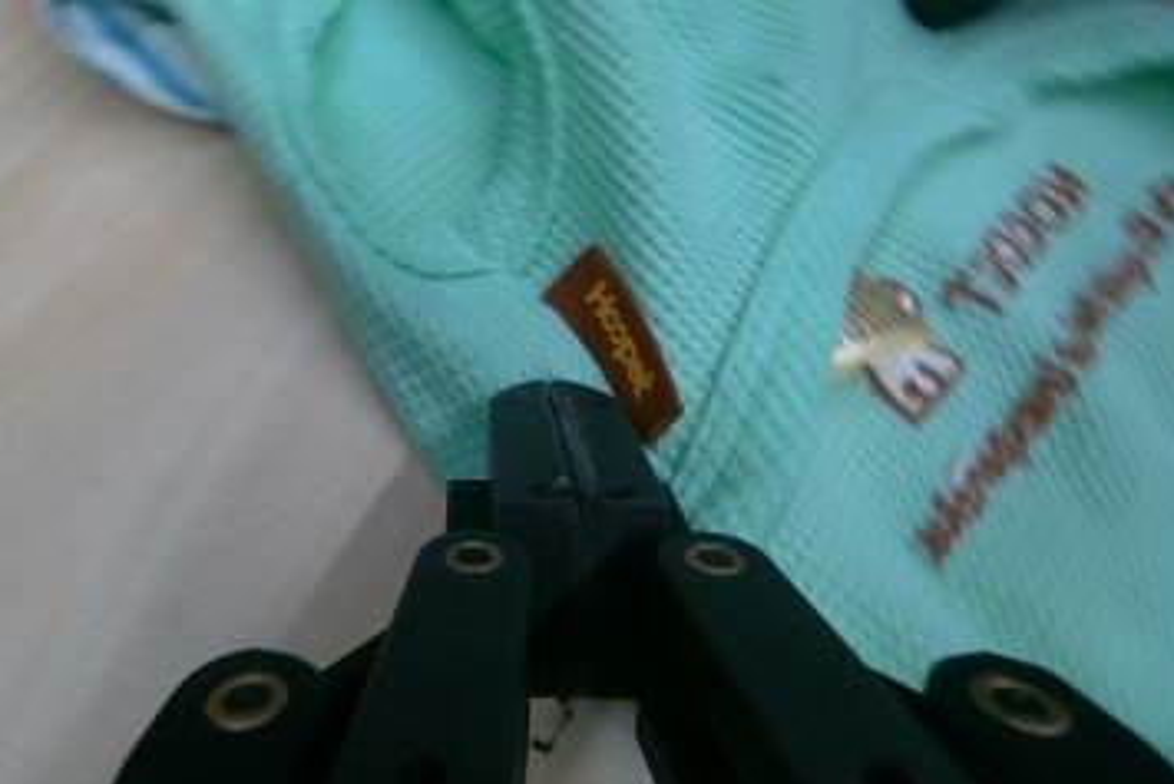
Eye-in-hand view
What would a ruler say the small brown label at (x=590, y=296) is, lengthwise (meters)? Roughly 0.026 m
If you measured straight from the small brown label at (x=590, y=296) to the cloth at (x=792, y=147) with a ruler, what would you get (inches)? Roughly 1.8 in
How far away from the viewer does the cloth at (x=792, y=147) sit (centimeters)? Roughly 11.7 cm
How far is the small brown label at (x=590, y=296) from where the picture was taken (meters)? Roughly 0.103 m
